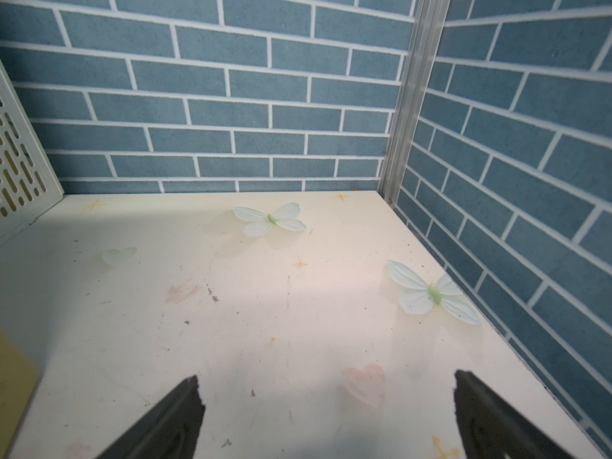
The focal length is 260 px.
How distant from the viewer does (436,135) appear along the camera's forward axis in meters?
0.42

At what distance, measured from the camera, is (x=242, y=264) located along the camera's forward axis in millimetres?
314

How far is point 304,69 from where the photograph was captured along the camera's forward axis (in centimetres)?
40.8

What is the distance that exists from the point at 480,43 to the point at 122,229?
529mm

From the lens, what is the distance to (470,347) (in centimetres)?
23.7

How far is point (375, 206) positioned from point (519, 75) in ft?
0.81

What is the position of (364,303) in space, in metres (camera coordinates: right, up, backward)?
(0.065, -0.076, -0.276)

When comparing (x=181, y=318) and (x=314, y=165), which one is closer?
(x=181, y=318)

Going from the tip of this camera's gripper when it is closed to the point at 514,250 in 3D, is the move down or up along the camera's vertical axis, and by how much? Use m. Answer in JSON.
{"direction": "up", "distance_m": 0.030}

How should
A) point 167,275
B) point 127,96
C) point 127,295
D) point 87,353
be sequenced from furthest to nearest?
1. point 127,96
2. point 167,275
3. point 127,295
4. point 87,353

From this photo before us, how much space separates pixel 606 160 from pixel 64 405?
46.8cm

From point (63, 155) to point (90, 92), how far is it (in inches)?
4.16

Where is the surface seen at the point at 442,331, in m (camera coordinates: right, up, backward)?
(0.139, -0.097, -0.252)

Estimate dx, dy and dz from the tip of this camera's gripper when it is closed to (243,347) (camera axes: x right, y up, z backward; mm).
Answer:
(-60, -43, -134)

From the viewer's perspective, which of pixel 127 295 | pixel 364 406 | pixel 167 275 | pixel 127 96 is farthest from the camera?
pixel 127 96

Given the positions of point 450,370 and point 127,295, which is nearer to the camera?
point 450,370

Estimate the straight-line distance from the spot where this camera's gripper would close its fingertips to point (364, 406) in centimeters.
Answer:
13.0

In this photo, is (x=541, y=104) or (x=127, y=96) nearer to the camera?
(x=541, y=104)

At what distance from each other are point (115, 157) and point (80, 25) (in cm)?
15.8

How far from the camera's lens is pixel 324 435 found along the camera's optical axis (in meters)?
0.18

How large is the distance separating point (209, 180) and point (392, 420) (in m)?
0.43

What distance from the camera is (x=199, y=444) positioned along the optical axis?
17.0cm

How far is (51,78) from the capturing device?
14.60 inches

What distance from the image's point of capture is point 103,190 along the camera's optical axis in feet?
1.49

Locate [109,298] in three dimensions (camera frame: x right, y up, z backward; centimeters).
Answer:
(-19.1, -6.3, -26.2)

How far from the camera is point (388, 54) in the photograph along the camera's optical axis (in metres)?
0.41

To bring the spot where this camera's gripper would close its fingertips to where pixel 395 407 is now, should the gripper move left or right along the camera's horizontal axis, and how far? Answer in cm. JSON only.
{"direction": "right", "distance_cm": 6.3}
